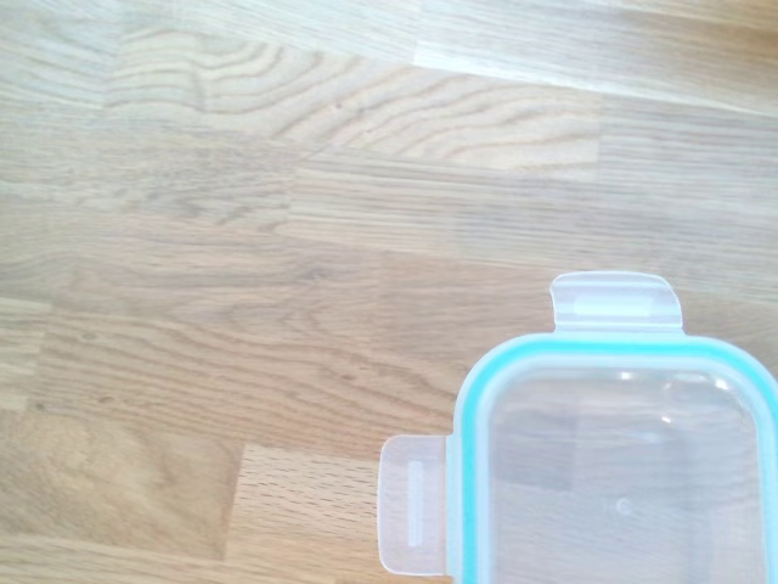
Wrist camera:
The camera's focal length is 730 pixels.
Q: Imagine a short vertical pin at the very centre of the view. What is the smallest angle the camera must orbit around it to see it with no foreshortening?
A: 76°.
